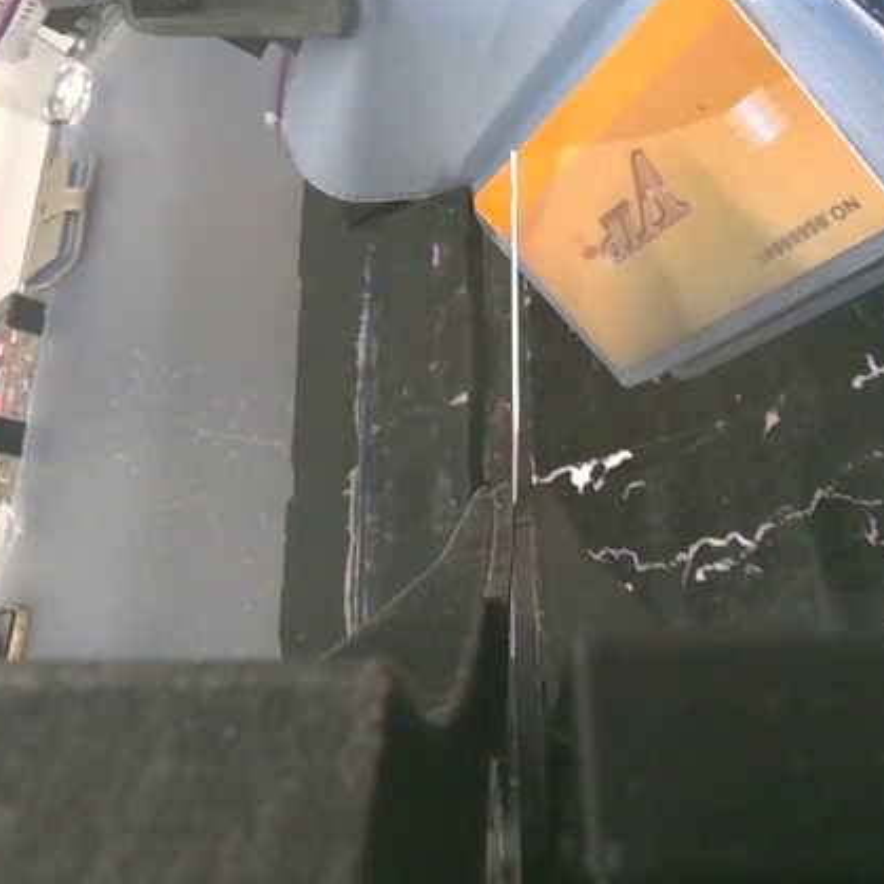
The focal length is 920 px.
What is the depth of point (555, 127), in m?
0.20
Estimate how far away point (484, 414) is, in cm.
37.0
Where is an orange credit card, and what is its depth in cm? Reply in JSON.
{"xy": [697, 193], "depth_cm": 18.6}
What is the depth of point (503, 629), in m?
0.09
